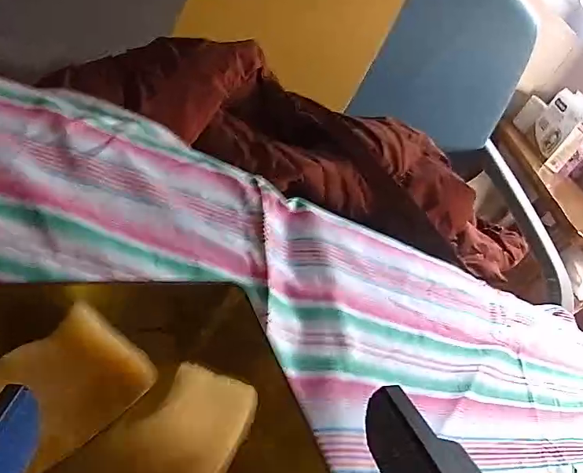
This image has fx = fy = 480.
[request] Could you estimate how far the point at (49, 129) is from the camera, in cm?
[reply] about 35.1cm
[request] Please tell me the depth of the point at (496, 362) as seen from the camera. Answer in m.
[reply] about 0.473m
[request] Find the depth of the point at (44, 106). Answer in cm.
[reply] about 36.7cm
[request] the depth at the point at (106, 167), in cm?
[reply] about 35.2cm
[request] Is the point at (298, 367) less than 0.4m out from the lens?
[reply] yes
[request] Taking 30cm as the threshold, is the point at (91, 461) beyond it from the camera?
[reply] no
